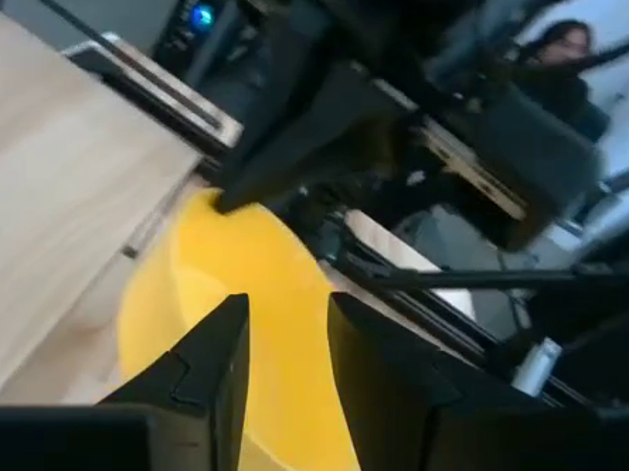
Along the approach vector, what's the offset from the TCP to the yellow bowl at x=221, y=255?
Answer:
Roughly 8.6 centimetres.
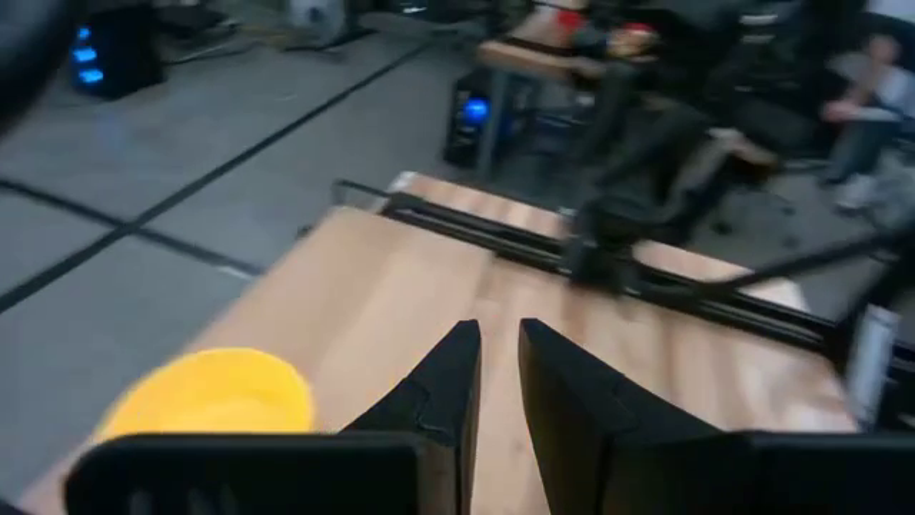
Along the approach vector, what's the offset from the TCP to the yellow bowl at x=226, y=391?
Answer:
Roughly 18.0 centimetres.
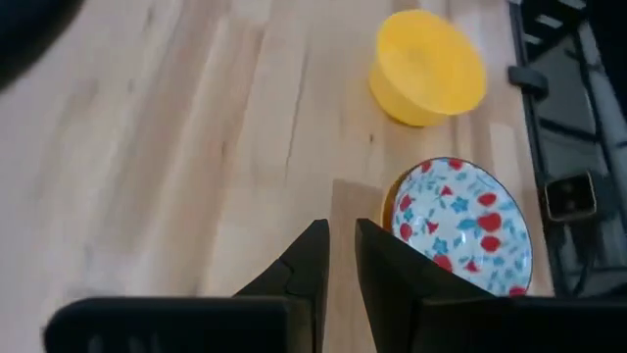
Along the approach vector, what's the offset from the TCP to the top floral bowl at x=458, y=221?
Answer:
Roughly 15.3 centimetres.
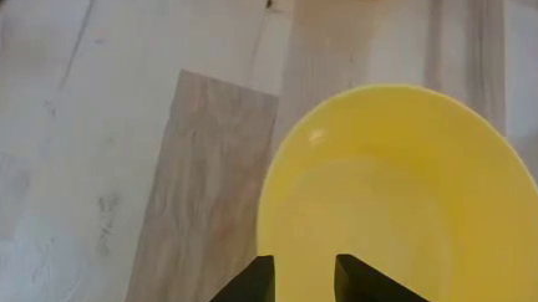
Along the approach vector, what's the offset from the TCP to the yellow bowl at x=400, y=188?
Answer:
Roughly 8.7 centimetres.
